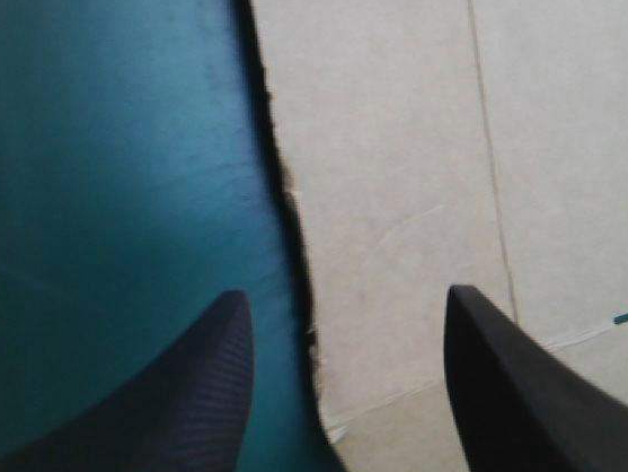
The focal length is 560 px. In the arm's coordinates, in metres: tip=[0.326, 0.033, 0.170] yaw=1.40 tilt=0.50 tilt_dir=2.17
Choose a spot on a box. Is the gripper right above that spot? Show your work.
Box: at (440, 108)
Going straight down, the gripper lands at: (254, 261)
Gap right in the picture ≈ 0.082 m
Gap up in the picture ≈ 0.059 m
Picture right, in the arm's axes = (cos(yaw), sin(yaw)) = (cos(1.40), sin(1.40)) = (0.170, 0.985)
Picture up, in the arm's axes = (-sin(yaw), cos(yaw)) = (-0.985, 0.170)
Move = gap right × picture right + gap up × picture up = 0.082 × (0.170, 0.985) + 0.059 × (-0.985, 0.170) = (-0.044, 0.091) m
Target = tip + move = (0.326, 0.033) + (-0.044, 0.091) = (0.282, 0.124) m
Distance to move = √((-0.044)² + 0.091²) = 0.101 m
Lined up (within 0.02 m)? 0.101 ≥ 0.02, so no
